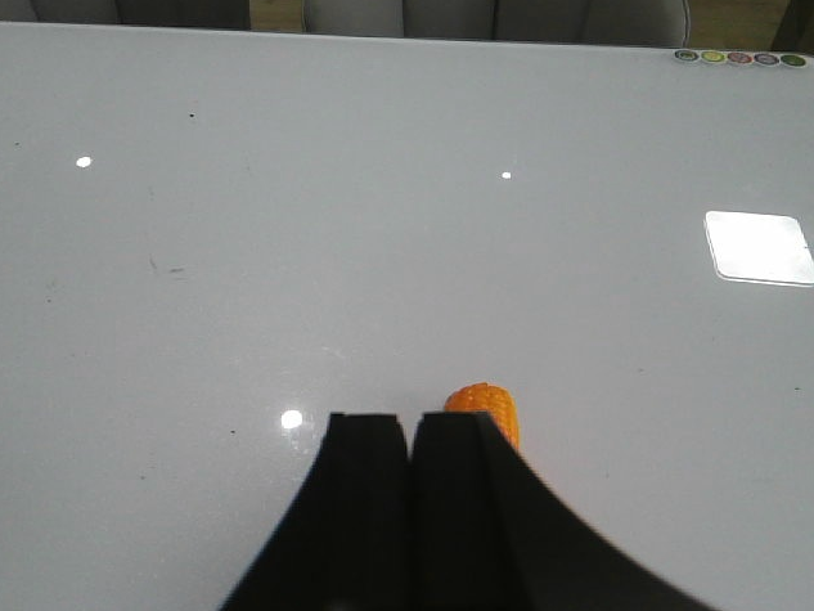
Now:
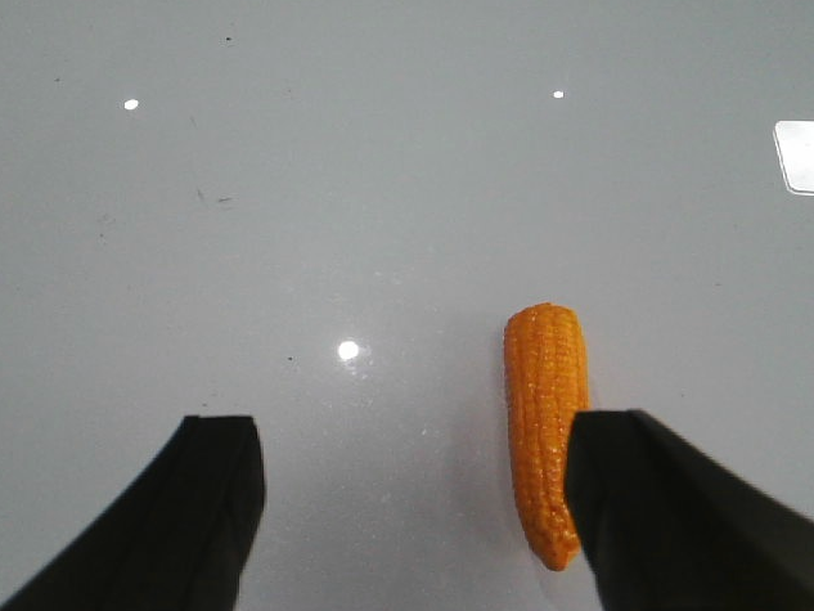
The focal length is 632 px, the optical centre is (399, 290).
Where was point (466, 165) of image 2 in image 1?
[412, 247]
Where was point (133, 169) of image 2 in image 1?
[87, 236]
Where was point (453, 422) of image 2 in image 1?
hidden
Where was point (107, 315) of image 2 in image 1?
[49, 382]
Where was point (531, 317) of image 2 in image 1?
[469, 396]
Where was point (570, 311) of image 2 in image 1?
[505, 392]
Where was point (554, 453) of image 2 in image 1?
hidden
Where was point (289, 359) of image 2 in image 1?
[233, 431]
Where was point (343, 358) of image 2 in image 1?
[287, 432]
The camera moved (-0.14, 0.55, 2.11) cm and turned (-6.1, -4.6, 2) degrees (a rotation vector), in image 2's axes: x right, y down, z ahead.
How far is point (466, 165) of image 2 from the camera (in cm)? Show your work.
Same point in image 1: (412, 247)
Lens distortion: small
With the camera's turn undone = (412, 247) rotated by (6.1, 4.6, -2) degrees = (461, 177)
Disparity in y = 177 − 165 = 12 px
Pixels from centre = 177 − 290 = -113 px
Depth = (focal length × move down − pixels from centre × move ahead) ÷ disparity = (632 × 0.55 − (-113) × 2.11) ÷ 12 = (347.6 − (-238.43)) ÷ 12 = 586.03 ÷ 12 = 48.8 cm
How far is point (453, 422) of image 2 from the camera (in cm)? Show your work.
Same point in image 1: hidden, so can't triangulate
Depth by eye ≈ 36.1 cm
